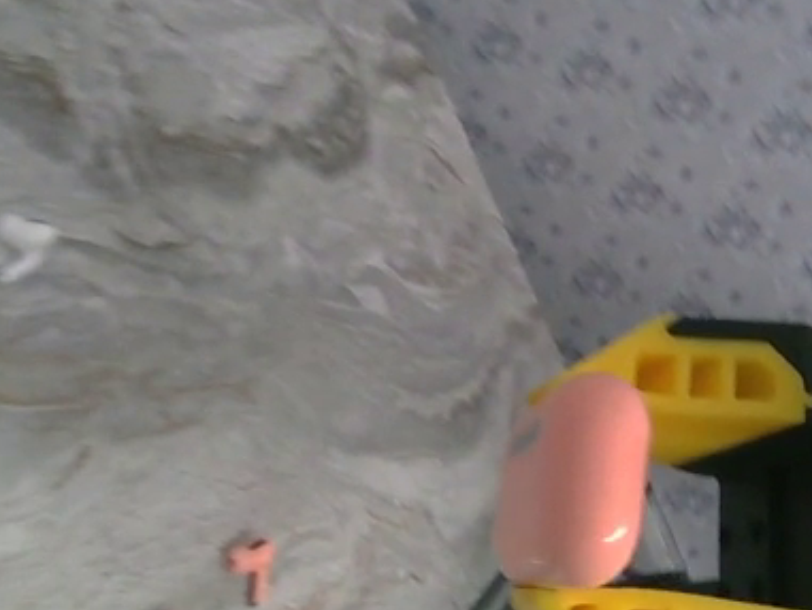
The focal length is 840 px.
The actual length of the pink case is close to 1.7 inches.
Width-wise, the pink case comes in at 1.2 inches.
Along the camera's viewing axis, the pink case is 6.4 inches out.
